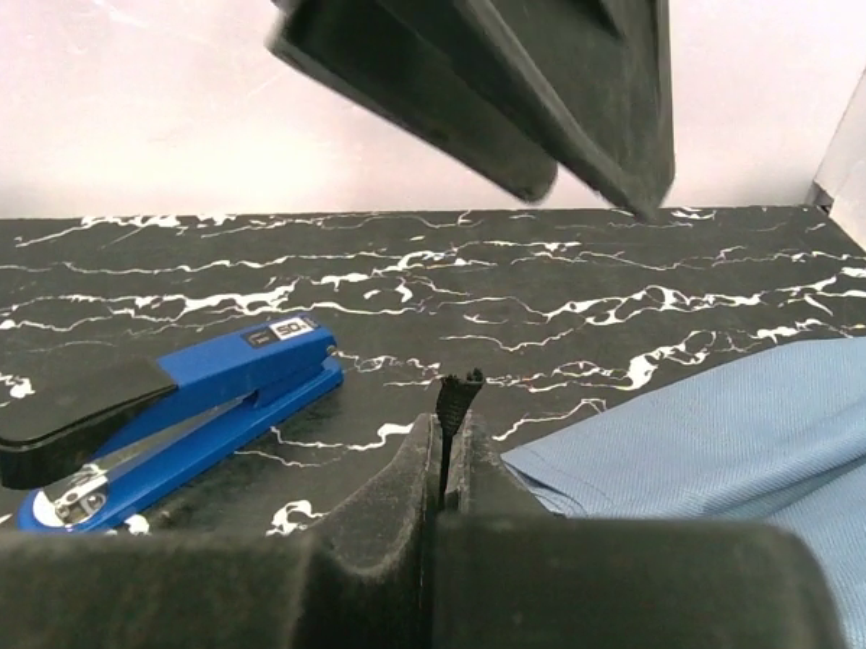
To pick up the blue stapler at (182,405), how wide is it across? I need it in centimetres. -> 5.7 centimetres.
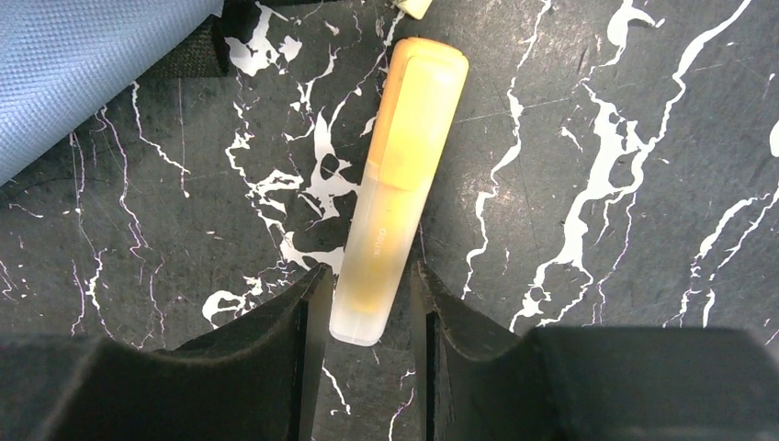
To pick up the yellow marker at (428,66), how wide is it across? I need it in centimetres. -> 2.1 centimetres.
